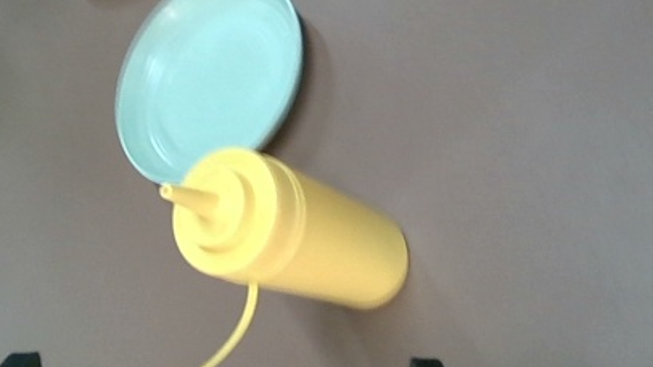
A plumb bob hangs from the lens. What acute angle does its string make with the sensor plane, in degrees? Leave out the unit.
57

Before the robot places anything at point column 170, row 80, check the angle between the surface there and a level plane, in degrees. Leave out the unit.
3

